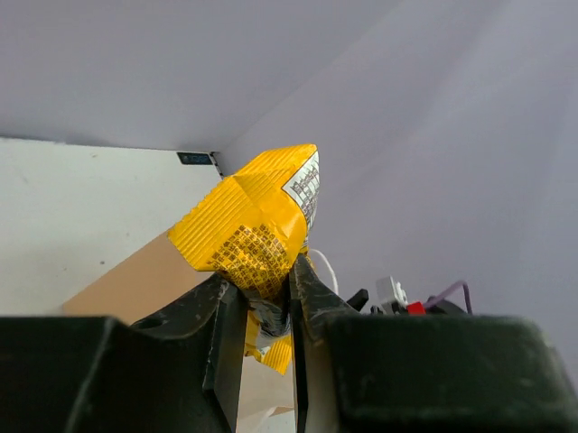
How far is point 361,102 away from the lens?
0.77 m

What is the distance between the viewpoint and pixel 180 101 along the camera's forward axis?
661 millimetres

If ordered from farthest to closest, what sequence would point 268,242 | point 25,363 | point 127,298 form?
1. point 127,298
2. point 268,242
3. point 25,363

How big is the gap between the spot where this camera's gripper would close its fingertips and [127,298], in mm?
285

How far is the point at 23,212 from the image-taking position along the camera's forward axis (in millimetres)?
491

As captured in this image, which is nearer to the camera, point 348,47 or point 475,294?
point 475,294

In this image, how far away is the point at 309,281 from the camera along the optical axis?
0.11 metres

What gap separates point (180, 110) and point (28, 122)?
254 mm

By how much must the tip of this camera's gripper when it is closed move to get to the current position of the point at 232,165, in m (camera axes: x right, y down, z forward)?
(-0.127, -0.162, 0.798)

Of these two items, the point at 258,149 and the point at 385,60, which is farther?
the point at 258,149

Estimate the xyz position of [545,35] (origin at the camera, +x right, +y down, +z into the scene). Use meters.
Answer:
(0.454, -0.318, 0.605)

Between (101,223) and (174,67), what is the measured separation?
0.919 ft

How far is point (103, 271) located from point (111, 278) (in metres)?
0.15

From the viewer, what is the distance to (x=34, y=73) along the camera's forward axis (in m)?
0.45

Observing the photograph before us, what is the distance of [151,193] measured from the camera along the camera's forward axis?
693 millimetres

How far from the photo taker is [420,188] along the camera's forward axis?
2.426 feet

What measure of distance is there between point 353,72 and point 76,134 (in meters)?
0.56

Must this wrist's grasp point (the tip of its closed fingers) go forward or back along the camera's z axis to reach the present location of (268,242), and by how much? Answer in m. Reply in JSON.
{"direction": "back", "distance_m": 0.041}

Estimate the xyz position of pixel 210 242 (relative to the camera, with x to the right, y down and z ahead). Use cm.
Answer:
(-2.1, 0.6, 10.3)

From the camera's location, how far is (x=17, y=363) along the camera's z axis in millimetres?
32

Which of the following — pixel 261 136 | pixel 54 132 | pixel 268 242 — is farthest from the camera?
pixel 261 136

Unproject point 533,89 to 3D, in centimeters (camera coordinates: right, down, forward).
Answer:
(44.5, -23.1, 62.2)

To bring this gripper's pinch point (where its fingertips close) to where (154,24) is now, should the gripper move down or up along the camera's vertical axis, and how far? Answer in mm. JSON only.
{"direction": "up", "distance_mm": 281}

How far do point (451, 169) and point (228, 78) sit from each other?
0.47 metres

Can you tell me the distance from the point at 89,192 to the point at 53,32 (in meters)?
0.25

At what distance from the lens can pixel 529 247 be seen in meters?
0.66

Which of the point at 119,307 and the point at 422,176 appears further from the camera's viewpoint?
the point at 422,176
